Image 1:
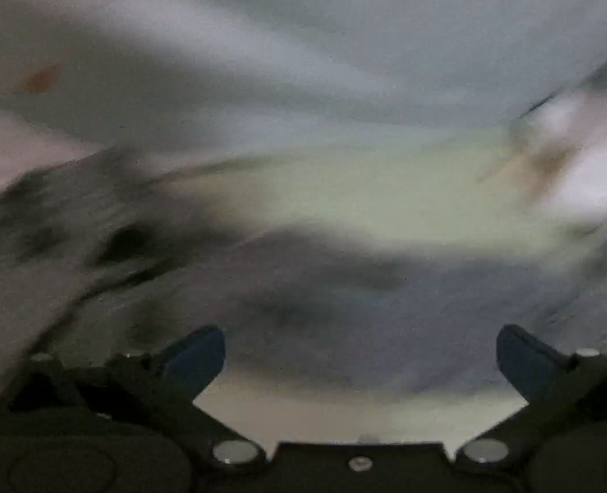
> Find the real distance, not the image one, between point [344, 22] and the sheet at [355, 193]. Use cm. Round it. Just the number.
16
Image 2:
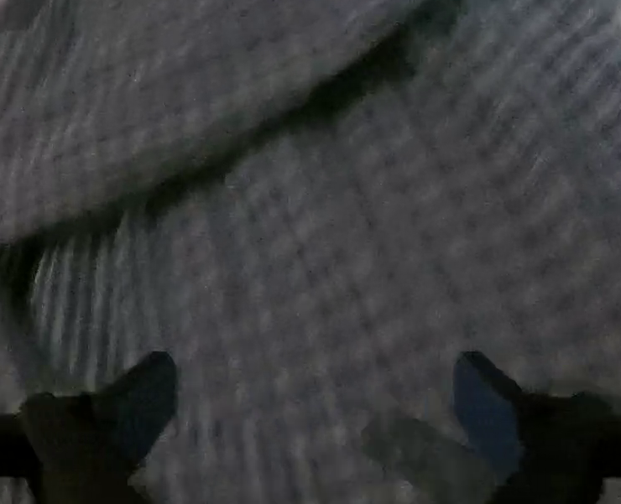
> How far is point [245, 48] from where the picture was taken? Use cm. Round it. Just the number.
27
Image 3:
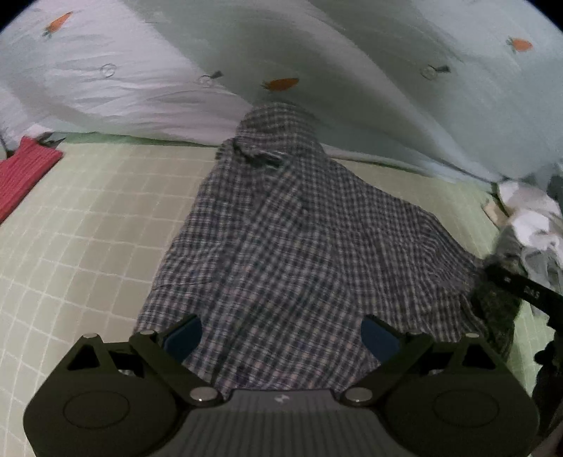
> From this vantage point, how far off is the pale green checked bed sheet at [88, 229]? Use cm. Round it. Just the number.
29
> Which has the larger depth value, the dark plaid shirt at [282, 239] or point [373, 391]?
dark plaid shirt at [282, 239]
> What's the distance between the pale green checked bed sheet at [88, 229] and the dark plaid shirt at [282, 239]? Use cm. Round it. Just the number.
26
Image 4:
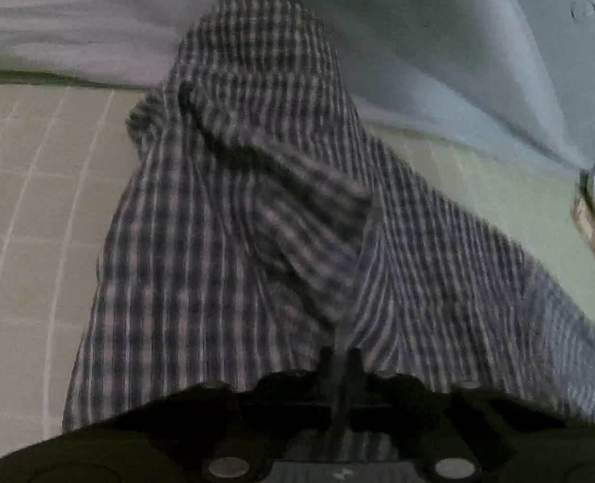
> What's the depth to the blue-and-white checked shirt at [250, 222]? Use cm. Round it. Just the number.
21
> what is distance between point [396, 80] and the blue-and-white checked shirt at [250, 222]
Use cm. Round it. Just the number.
22
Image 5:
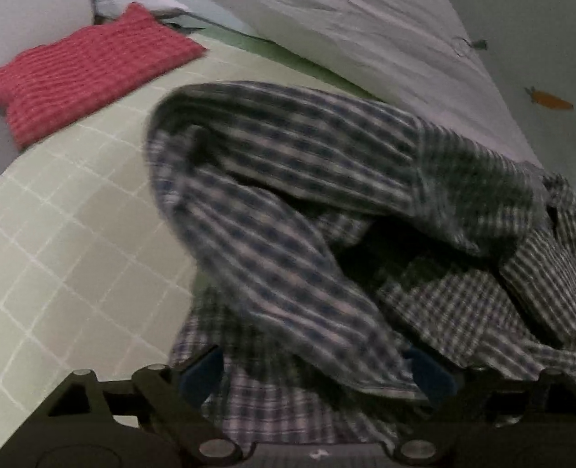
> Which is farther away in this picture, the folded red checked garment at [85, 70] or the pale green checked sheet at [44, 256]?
folded red checked garment
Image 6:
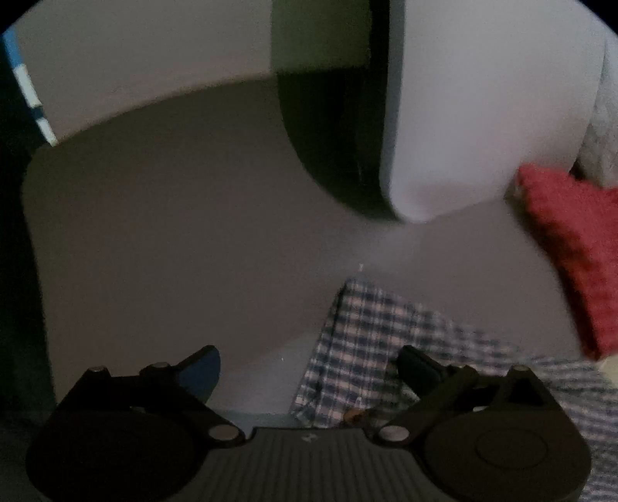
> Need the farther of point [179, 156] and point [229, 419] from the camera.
point [179, 156]
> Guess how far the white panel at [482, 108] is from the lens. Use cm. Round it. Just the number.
16
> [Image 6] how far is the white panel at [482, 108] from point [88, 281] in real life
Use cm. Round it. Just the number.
34
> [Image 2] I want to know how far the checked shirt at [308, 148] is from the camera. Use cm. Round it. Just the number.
24
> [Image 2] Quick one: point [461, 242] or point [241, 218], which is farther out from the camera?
point [241, 218]
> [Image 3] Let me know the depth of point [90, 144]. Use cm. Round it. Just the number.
40
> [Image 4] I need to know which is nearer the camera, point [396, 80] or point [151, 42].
point [151, 42]
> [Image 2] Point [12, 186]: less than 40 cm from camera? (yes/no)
yes
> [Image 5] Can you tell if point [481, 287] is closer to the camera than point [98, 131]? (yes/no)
yes
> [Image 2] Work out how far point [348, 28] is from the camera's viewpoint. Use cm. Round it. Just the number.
25
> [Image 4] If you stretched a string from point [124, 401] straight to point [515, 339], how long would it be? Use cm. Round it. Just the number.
28
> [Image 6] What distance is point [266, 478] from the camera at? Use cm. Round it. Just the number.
5
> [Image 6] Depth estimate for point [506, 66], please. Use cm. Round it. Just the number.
14
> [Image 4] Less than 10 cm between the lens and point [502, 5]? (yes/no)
no
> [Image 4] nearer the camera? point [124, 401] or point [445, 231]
point [124, 401]
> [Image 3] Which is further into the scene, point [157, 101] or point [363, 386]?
point [157, 101]
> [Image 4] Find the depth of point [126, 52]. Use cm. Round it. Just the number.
24
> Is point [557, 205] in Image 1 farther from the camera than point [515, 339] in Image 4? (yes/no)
yes
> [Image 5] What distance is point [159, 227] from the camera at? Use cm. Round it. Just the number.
24
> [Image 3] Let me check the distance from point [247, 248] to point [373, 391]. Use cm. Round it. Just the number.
22
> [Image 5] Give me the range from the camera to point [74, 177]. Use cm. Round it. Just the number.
25
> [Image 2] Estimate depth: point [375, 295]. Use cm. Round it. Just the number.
21
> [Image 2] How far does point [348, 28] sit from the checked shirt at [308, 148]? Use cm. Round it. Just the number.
5
